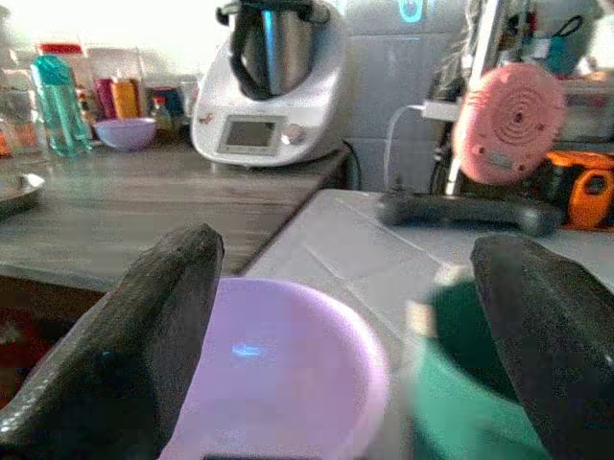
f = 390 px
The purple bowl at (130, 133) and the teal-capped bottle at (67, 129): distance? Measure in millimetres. Around 128 mm
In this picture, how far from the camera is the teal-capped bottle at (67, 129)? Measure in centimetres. Around 85.6 cm
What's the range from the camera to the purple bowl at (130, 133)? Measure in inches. Around 35.4 in
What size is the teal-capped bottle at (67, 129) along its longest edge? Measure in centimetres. Around 21.1 cm
